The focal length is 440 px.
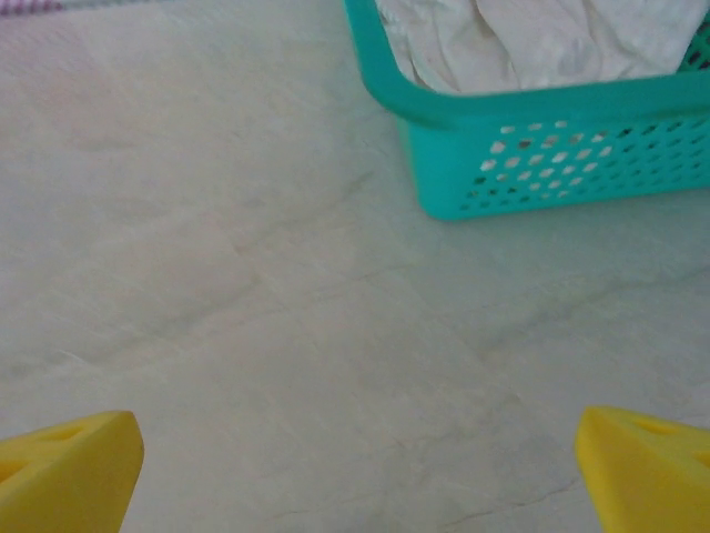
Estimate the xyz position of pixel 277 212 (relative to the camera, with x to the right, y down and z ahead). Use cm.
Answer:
(-4.2, -3.2, 25.3)

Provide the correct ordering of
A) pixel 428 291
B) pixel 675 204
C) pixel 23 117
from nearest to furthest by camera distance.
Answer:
pixel 428 291, pixel 675 204, pixel 23 117

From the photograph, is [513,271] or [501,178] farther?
[513,271]

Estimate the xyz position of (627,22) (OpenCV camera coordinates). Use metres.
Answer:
(0.164, -0.145, 0.256)

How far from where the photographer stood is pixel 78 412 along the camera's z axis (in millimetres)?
195

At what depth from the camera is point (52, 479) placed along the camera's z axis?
0.068 m

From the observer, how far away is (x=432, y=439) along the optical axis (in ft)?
0.607

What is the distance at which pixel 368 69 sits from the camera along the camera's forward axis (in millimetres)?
151

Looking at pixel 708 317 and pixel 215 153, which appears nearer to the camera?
pixel 708 317

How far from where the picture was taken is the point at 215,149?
28.2cm

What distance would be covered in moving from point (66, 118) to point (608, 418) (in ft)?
1.179

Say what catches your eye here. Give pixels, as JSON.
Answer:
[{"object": "teal mesh basket", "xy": [521, 167]}]

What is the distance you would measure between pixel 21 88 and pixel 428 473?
1.256 feet

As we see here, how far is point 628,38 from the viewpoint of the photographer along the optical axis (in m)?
0.254

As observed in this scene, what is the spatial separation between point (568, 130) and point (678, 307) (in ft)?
0.380

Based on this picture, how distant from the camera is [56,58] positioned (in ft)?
1.127

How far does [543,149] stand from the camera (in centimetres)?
17.9

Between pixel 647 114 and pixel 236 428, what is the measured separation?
7.82 inches
